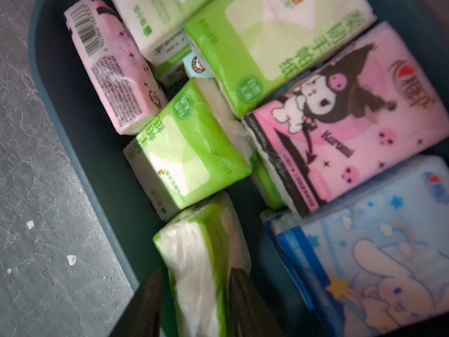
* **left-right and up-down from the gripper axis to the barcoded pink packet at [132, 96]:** 1.3 inches left / 2.4 inches up
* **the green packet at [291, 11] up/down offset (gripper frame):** 3.9 inches up
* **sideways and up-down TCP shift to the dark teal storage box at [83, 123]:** 2.5 inches left / 1.9 inches up
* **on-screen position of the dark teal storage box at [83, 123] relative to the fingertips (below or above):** above
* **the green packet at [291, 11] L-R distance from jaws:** 1.8 inches right
